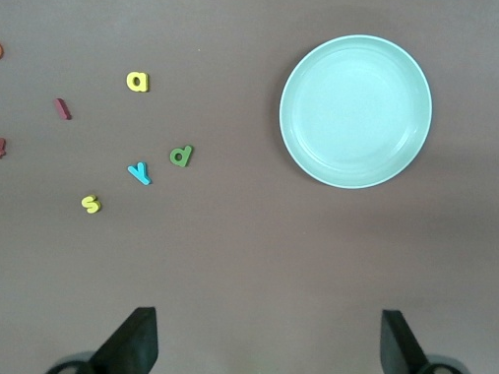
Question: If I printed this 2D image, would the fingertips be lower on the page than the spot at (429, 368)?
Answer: no

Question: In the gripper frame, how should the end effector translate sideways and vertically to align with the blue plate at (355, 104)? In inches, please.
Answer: right: 3.6 inches and up: 4.7 inches

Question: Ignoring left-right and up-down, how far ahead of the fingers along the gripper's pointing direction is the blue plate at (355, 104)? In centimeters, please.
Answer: ~36.3 centimeters

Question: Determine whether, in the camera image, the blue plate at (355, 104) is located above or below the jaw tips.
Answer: above

